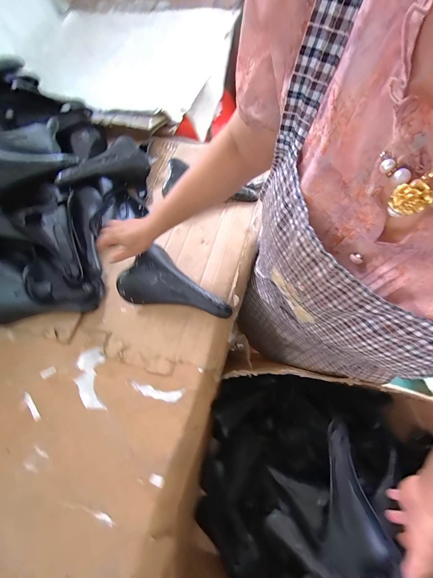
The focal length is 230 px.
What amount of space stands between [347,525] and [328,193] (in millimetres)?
562

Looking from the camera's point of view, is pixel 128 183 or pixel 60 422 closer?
pixel 60 422

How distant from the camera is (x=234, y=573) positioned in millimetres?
744

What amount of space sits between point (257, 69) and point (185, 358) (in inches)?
18.16

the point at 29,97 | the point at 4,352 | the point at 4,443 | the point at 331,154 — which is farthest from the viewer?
the point at 29,97

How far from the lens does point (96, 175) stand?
623 mm

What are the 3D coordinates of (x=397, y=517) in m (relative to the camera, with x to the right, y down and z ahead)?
(0.326, 0.411, 0.410)

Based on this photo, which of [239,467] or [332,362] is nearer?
[332,362]

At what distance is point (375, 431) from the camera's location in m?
0.771

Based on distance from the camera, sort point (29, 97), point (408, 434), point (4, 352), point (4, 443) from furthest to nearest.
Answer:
1. point (408, 434)
2. point (29, 97)
3. point (4, 352)
4. point (4, 443)

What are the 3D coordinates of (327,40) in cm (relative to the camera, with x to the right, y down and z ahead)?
(7.2, -15.9, 14.7)

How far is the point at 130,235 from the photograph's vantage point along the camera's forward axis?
429 mm

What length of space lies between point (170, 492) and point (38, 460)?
0.258 metres

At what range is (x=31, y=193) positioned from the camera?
2.184ft

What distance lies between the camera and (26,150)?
58.6 cm

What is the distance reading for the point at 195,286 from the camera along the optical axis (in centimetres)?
52.1

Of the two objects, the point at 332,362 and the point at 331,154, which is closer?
the point at 331,154

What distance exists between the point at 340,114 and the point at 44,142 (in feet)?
2.551

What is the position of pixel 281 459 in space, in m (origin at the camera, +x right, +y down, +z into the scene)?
(0.225, 0.594, 0.794)

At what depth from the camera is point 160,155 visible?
0.766 meters

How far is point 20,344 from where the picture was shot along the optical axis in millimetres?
520

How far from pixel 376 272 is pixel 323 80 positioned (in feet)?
0.490

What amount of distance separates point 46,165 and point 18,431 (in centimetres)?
61.9
